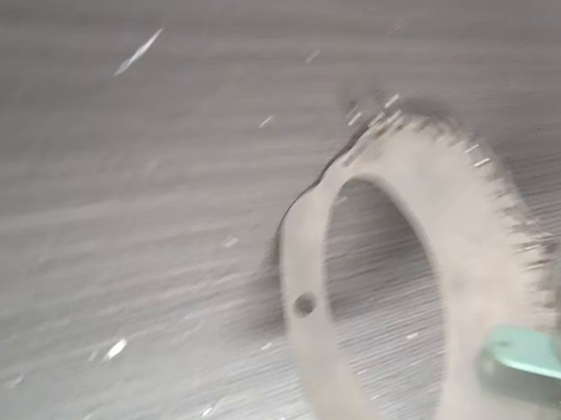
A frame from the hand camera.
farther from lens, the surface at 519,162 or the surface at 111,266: surface at 519,162
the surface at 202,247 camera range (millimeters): 237
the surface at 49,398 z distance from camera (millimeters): 212
